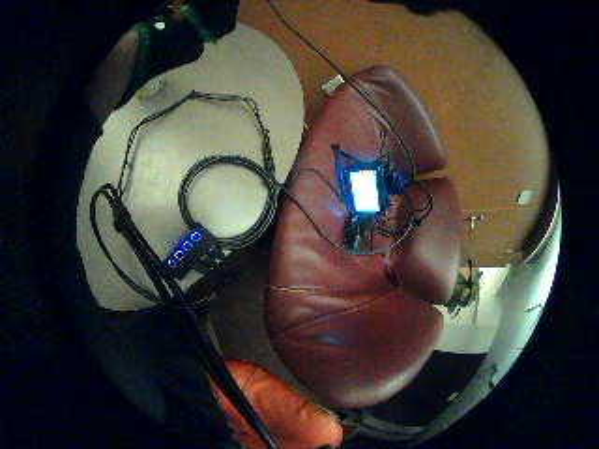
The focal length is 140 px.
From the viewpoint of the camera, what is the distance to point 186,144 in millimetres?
174

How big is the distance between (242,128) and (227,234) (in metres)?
0.202

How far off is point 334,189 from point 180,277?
341 millimetres

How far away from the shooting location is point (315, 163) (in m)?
0.313

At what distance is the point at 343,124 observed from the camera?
1.200 feet

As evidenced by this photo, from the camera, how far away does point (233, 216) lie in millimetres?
225

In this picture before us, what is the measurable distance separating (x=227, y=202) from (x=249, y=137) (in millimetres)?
134

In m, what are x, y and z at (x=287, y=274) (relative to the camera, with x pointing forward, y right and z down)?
(0.238, -0.030, 0.103)

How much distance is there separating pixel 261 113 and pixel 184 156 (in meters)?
0.178

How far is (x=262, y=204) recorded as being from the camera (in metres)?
0.257

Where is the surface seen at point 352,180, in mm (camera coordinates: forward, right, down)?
(335, 121, -89)

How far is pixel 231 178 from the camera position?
223mm

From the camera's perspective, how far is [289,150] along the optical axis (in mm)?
290

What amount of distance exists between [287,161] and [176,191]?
0.708 feet

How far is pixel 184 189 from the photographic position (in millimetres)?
169

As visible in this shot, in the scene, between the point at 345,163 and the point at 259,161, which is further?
the point at 345,163

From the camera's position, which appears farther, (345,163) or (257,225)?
(345,163)

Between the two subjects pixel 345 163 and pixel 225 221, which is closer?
pixel 225 221

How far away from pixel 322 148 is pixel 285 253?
261 mm

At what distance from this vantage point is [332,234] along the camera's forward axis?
12.37 inches

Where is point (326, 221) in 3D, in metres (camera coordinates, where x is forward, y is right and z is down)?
(0.307, 0.049, 0.012)
